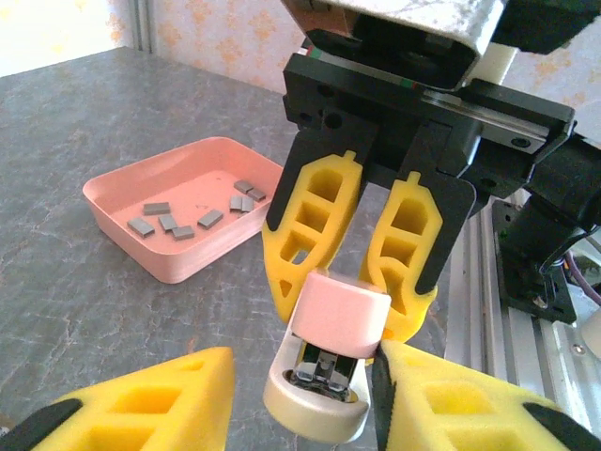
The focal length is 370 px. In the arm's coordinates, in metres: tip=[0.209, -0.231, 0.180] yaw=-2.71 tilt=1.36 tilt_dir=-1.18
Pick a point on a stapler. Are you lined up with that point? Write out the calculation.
Stapler: at (340, 318)
Spot straight below the gripper: (296, 375)
Error right in the picture ~ 0.009 m
Error up in the picture ~ 0.010 m
Picture right, in the arm's axes = (cos(yaw), sin(yaw)) = (cos(-2.71), sin(-2.71)) = (-0.908, -0.418)
Picture up, in the arm's axes = (-sin(yaw), cos(yaw)) = (0.418, -0.908)
Move = error right * picture right + error up * picture up = 0.009 * (-0.908, -0.418) + 0.010 * (0.418, -0.908) = (-0.004, -0.013) m
New position = tip + move = (0.209, -0.231) + (-0.004, -0.013) = (0.205, -0.244) m
Distance to move = sqrt((-0.004)**2 + (-0.013)**2) = 0.014 m
Lined up (within 0.02 m)? 0.014 < 0.02, so yes
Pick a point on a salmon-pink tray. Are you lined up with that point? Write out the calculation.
Salmon-pink tray: at (179, 257)
Spot straight below the gripper: (296, 375)
Error right in the picture ~ -0.076 m
Error up in the picture ~ 0.163 m
Picture right, in the arm's axes = (cos(yaw), sin(yaw)) = (cos(-2.71), sin(-2.71)) = (-0.908, -0.418)
Picture up, in the arm's axes = (-sin(yaw), cos(yaw)) = (0.418, -0.908)
Move = error right * picture right + error up * picture up = -0.076 * (-0.908, -0.418) + 0.163 * (0.418, -0.908) = (0.137, -0.116) m
New position = tip + move = (0.209, -0.231) + (0.137, -0.116) = (0.346, -0.347) m
Distance to move = sqrt(0.137**2 + (-0.116)**2) = 0.180 m
Lined up (within 0.02 m)? 0.180 >= 0.02, so no
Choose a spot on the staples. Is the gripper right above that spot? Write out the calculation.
Staples: at (170, 222)
Spot straight below the gripper: (296, 375)
Error right in the picture ~ -0.105 m
Error up in the picture ~ 0.239 m
Picture right, in the arm's axes = (cos(yaw), sin(yaw)) = (cos(-2.71), sin(-2.71)) = (-0.908, -0.418)
Picture up, in the arm's axes = (-sin(yaw), cos(yaw)) = (0.418, -0.908)
Move = error right * picture right + error up * picture up = -0.105 * (-0.908, -0.418) + 0.239 * (0.418, -0.908) = (0.195, -0.173) m
New position = tip + move = (0.209, -0.231) + (0.195, -0.173) = (0.404, -0.404) m
Distance to move = sqrt(0.195**2 + (-0.173)**2) = 0.261 m
Lined up (within 0.02 m)? 0.261 >= 0.02, so no
